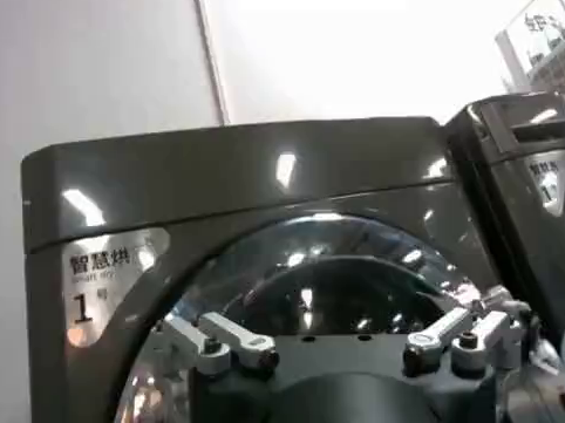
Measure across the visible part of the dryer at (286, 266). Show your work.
True span ≈ 62.5 cm
Endpoints: (27, 289), (485, 249)
Span in the image = √((485 − 27)² + (289 − 249)²) = 460 px
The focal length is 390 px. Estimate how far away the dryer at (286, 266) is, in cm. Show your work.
Depth = focal length × true span ÷ span in the image = 390 × 62.5 ÷ 460 = 53.0 cm
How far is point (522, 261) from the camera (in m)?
0.647
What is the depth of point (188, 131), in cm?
52.5
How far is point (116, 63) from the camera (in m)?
1.313
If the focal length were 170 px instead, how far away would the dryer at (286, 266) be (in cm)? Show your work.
Depth = focal length × true span ÷ span in the image = 170 × 62.5 ÷ 460 = 23.1 cm
